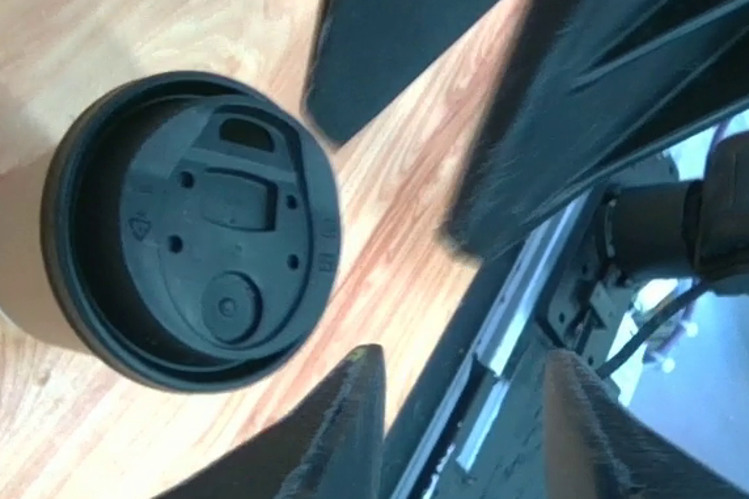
**Question:** What width must the gripper clear to close on the round black plastic lid at (190, 194), in m?
**Answer:** 0.079

**Question:** What's the camera depth reading for the round black plastic lid at (190, 194), in m?
**Answer:** 0.215

